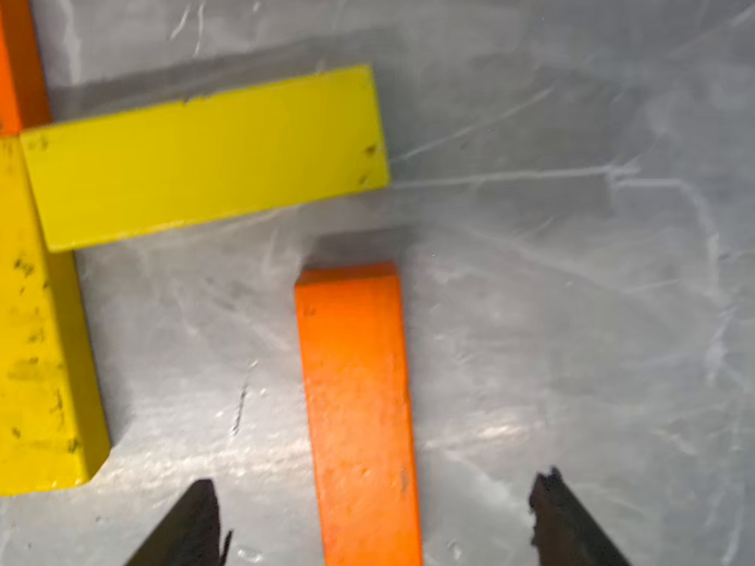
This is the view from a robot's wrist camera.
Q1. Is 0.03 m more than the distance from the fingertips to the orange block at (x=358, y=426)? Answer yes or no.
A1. no

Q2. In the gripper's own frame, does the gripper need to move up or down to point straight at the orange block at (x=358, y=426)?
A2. down

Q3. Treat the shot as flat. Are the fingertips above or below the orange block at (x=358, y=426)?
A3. below

